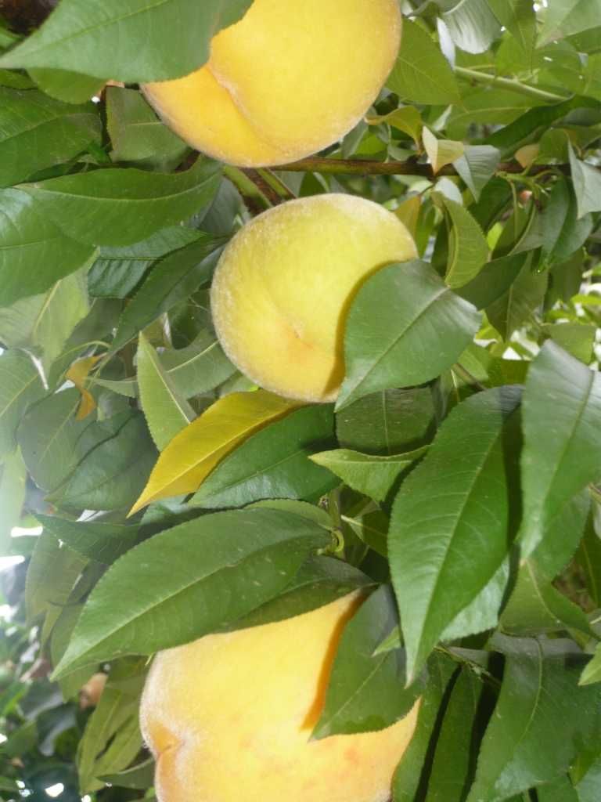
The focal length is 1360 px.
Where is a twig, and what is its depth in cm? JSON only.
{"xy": [391, 166], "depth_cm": 58.9}
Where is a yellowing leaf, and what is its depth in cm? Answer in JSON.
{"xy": [210, 442], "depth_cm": 50.2}
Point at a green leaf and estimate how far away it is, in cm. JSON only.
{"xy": [456, 517], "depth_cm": 41.3}
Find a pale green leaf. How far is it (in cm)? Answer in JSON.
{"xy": [190, 583], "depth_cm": 43.9}
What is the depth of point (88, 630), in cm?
41.8
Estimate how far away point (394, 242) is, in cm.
47.9
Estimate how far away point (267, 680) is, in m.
0.452
